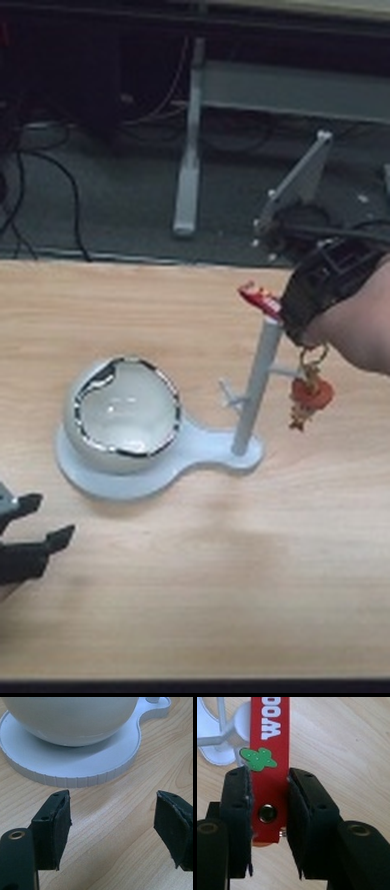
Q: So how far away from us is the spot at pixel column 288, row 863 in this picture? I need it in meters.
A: 0.409
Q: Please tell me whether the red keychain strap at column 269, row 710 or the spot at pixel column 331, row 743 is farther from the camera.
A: spot at pixel column 331, row 743
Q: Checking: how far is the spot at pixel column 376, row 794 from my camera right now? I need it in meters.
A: 0.443
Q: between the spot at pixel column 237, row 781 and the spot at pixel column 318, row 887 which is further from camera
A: spot at pixel column 318, row 887
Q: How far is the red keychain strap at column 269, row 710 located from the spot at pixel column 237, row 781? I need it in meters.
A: 0.029
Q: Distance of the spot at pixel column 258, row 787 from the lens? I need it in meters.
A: 0.096
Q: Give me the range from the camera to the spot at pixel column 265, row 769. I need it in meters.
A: 0.095
